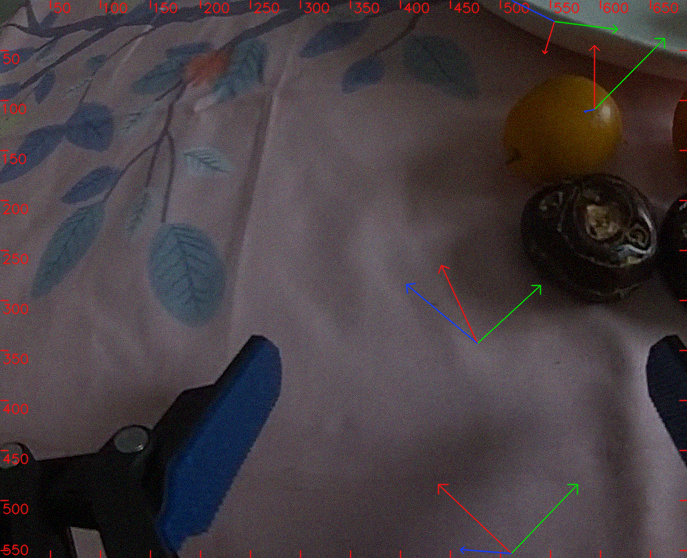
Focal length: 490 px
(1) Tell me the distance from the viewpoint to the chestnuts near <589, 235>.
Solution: The chestnuts near <589, 235> sits about 12.1 cm away.
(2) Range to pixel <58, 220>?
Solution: About 19.1 cm from the camera.
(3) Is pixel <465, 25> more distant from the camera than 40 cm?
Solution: nope
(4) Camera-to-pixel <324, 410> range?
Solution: Somewhere near 13.6 cm.
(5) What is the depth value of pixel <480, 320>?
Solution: Looks like 13.9 cm.
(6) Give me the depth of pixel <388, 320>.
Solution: It's roughly 14.5 cm from the lens.
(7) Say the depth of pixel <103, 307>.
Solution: Roughly 16.5 cm from the viewpoint.
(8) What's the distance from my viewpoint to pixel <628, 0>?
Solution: Roughly 18.3 cm from the viewpoint.
